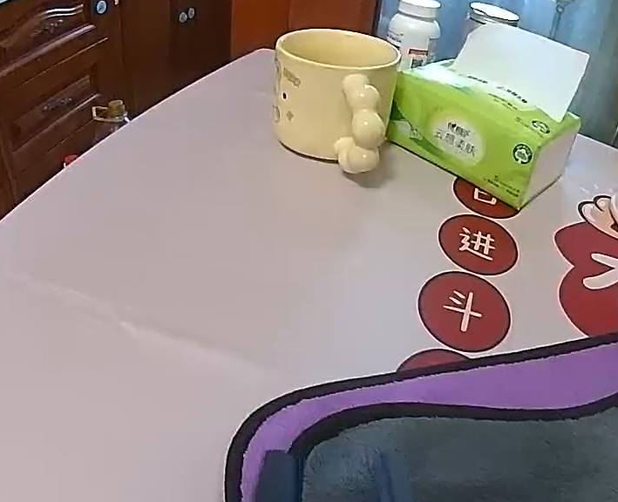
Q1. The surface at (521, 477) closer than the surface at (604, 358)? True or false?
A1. true

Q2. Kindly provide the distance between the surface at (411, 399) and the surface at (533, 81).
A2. 28.2 centimeters

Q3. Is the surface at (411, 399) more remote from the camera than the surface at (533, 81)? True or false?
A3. false

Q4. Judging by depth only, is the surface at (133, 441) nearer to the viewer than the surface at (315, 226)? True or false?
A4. true

